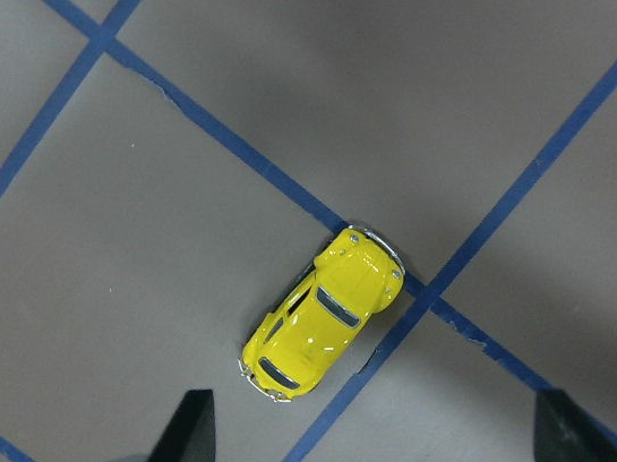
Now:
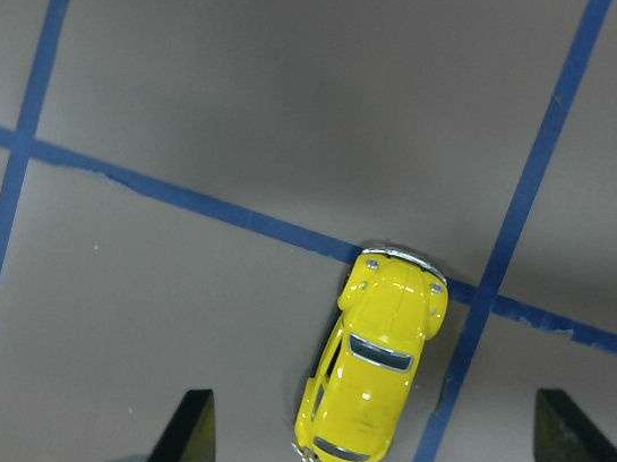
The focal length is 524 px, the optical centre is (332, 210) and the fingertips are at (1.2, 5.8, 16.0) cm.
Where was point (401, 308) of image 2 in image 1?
[364, 280]
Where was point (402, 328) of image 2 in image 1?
[359, 296]
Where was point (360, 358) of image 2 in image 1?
[321, 306]
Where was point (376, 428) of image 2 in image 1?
[314, 364]
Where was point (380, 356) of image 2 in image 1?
[337, 310]
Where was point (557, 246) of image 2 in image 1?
[499, 273]
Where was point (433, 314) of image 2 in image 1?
[386, 293]
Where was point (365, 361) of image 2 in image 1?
[324, 309]
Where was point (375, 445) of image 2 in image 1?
[307, 378]
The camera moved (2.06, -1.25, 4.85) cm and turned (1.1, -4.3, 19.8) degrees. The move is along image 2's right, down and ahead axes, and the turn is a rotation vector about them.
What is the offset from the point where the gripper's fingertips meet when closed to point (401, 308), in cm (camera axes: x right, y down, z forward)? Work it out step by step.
In image 1: (364, 280)
Lens distortion: small
Corrected for the turn = (364, 280) rotated by (-1.1, 4.3, -19.8) degrees = (427, 269)
Parallax in y = 269 - 308 = -39 px
Pixels from centre = 269 - 210 = 59 px
Depth = (focal length × move down - pixels from centre × move ahead) / parallax = (524 × (-1.25) - 59 × 4.85) / (-39) = (-655 - 286.15) / (-39) = -941.15 / (-39) = 24.1 cm
Right of the camera = (x - centre x) × depth / focal length = (401 - 332) × 24.1 / 524 = 3.2 cm
Down from the camera = (y - centre y) × depth / focal length = (308 - 210) × 24.1 / 524 = 4.5 cm
Offset = (right, down, depth) - fingertips = (3.2, 4.5, 24.1) - (1.2, 5.8, 16.0) = (2.0, -1.3, 8.1) cm
If I closed now, would that point be between the fingertips? no
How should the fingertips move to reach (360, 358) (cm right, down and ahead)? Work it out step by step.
In image 1: (321, 306)
Lens distortion: small
Corrected for the turn = (321, 306) rotated by (-1.1, 4.3, -19.8) degrees = (395, 308)
Parallax in y = 308 - 358 = -50 px
Pixels from centre = 308 - 210 = 98 px
Depth = (focal length × move down - pixels from centre × move ahead) / parallax = (524 × (-1.25) - 98 × 4.85) / (-50) = (-655 - 475.3) / (-50) = -1130.3 / (-50) = 22.6 cm
Right of the camera = (x - centre x) × depth / focal length = (360 - 332) × 22.6 / 524 = 1.2 cm
Down from the camera = (y - centre y) × depth / focal length = (358 - 210) × 22.6 / 524 = 6.4 cm
Offset = (right, down, depth) - fingertips = (1.2, 6.4, 22.6) - (1.2, 5.8, 16.0) = (0.0, 0.6, 6.6) cm
If I closed now, would that point be between the fingertips? no
